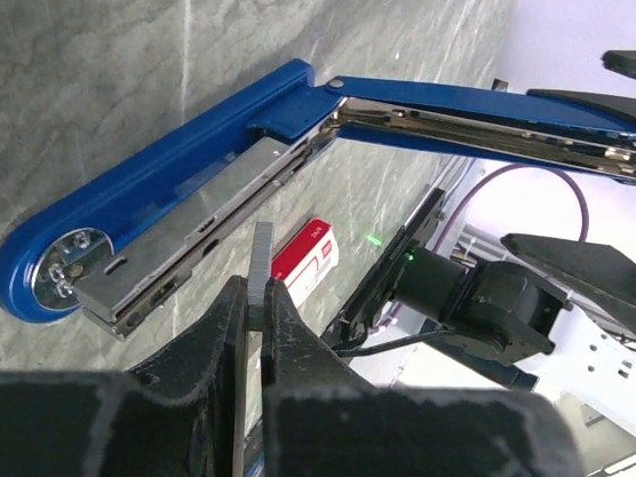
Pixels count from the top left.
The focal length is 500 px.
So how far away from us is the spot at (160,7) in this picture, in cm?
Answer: approximately 14.4 cm
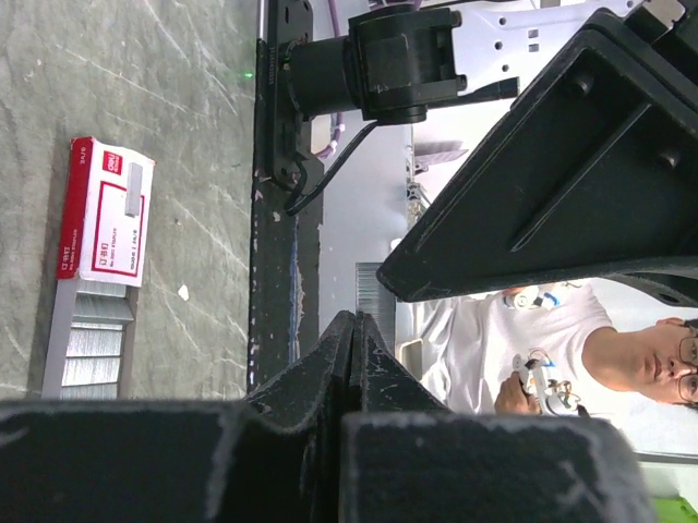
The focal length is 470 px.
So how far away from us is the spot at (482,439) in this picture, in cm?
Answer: approximately 3.2 cm
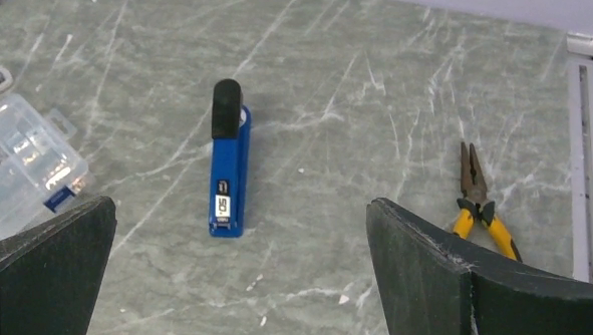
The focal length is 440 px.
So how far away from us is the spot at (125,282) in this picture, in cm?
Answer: approximately 40.1 cm
